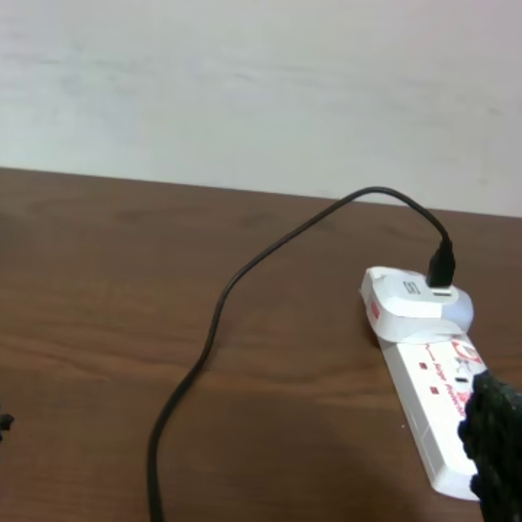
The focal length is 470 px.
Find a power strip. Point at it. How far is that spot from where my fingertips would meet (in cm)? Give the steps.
Where the fingertips would meet: pixel (216, 431), depth ≈ 9.5 cm
Power strip: pixel (419, 316), depth ≈ 33.8 cm
Ahead = object depth - fingertip depth = 33.8 - 9.5 = 24.3 cm
Right of the fingertips ≈ 14.6 cm
Down from the fingertips ≈ 0.7 cm
Straight-line distance = √(ahead² + right² + down²) = √(24.3² + 14.6² + 0.7²) = 28.4 cm
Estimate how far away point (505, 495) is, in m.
0.084
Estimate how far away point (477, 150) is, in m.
0.584
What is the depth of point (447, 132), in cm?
57.4
